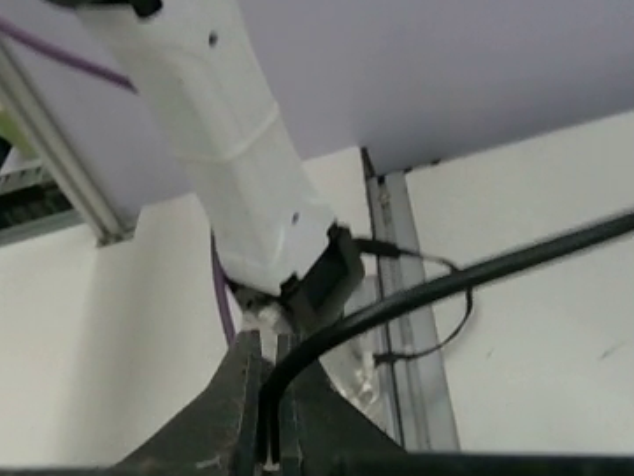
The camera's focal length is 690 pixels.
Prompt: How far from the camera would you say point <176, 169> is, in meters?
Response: Maybe 0.762 meters.

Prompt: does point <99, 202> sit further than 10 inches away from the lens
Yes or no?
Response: yes

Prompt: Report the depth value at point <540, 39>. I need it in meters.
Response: Approximately 0.663 meters.

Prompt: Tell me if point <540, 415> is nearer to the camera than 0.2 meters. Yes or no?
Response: no

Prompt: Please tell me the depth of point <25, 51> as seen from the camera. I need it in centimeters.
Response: It's roughly 64.4 centimeters from the lens.

